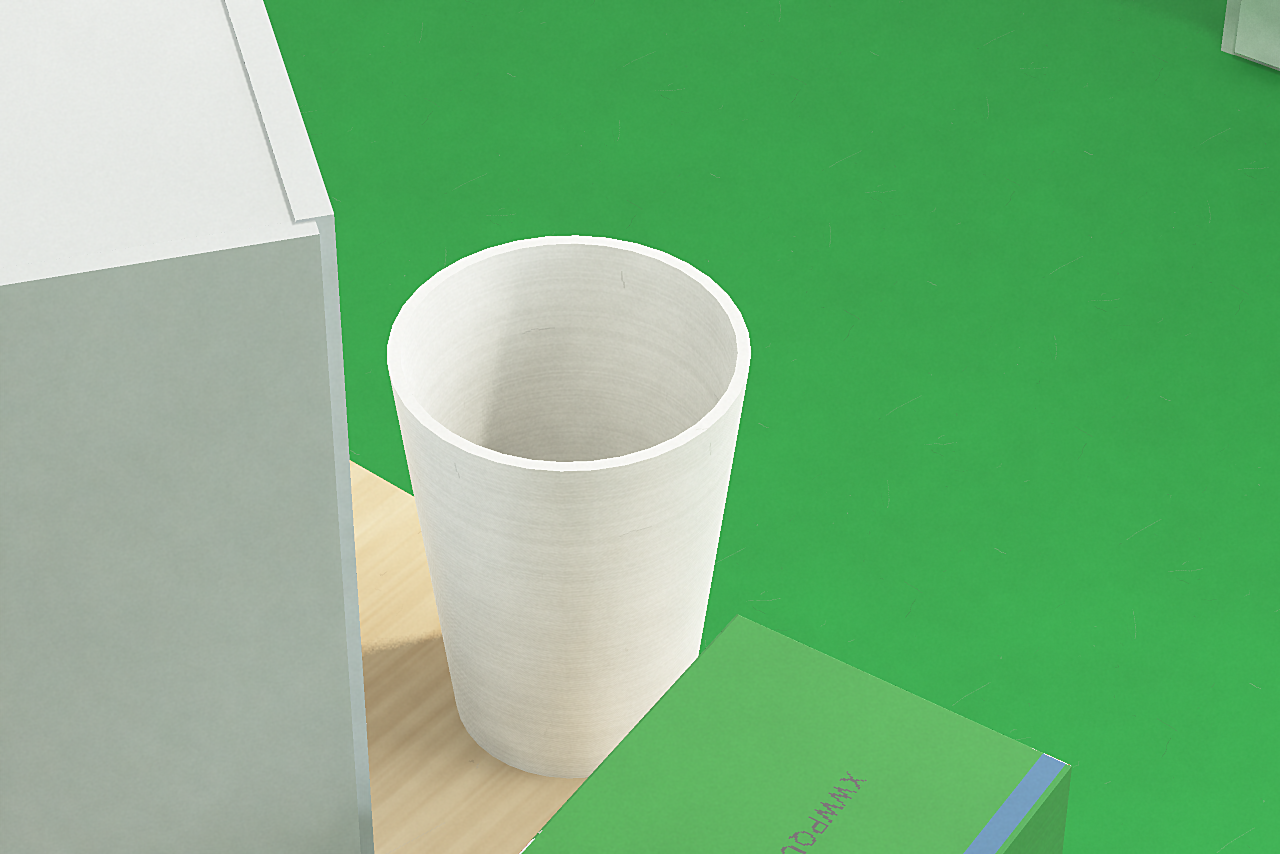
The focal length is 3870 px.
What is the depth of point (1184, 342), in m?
2.237
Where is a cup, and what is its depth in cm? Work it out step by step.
Location: (568, 543)
Edges: (422, 535), (729, 473)
Apparent size = √((729 − 422)² + (535 − 473)²) = 313 px
Real size ≈ 7.3 cm
Depth = focal length × real size ÷ apparent size = 3870 × 7.3 ÷ 313 = 90.3 cm
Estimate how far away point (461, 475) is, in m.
0.860
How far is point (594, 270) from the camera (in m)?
0.911
